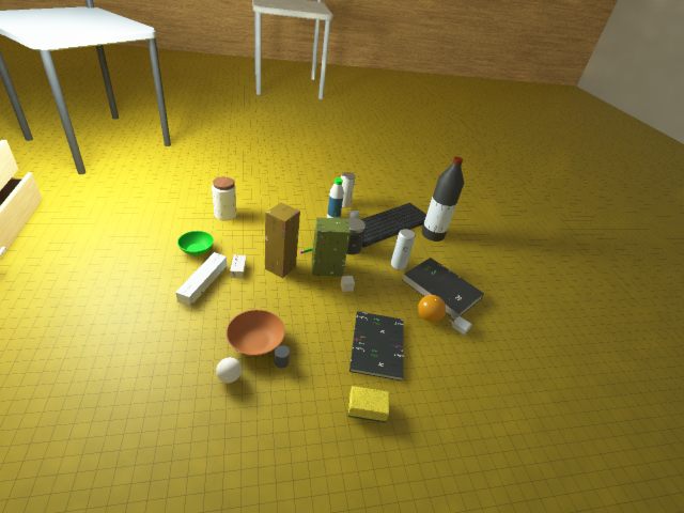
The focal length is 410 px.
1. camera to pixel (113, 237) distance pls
The camera is separated from pixel (113, 237) by 4.2 feet.
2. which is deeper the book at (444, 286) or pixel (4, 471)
Looking at the book at (444, 286) and pixel (4, 471), the one further back is the book at (444, 286).
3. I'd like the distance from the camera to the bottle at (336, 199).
From the lens, the bottle at (336, 199) is about 4.8 feet away.
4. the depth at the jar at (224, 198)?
Along the camera's viewing axis, the jar at (224, 198) is 4.5 feet out.
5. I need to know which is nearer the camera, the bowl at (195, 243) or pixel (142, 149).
Between pixel (142, 149) and the bowl at (195, 243), the nearer to the camera turns out to be the bowl at (195, 243).
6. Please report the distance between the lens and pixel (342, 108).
The depth at pixel (342, 108) is 8.0 feet.
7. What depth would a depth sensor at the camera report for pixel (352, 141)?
The camera sees pixel (352, 141) at a depth of 6.8 feet.
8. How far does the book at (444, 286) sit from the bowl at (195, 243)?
The Euclidean distance from the bowl at (195, 243) to the book at (444, 286) measures 2.6 feet.
